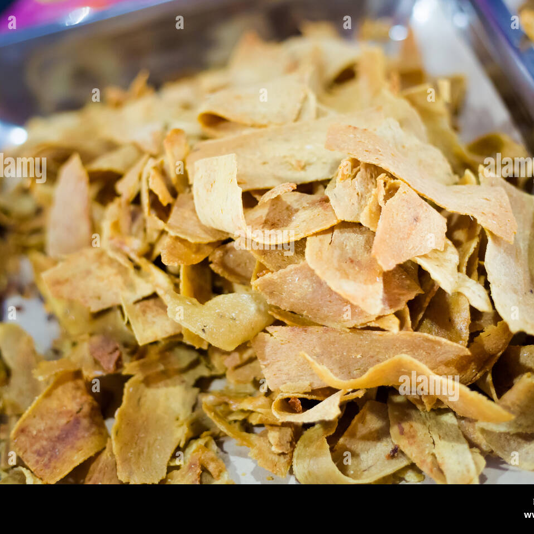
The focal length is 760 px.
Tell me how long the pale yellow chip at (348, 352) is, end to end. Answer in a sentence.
A ruler laid along the pale yellow chip at (348, 352) would read about 3.1 inches.
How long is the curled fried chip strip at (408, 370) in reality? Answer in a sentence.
The overall length of the curled fried chip strip at (408, 370) works out to 3.0 inches.
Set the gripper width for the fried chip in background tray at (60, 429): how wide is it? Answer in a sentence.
Edge to edge, the fried chip in background tray at (60, 429) spans 1.3 inches.
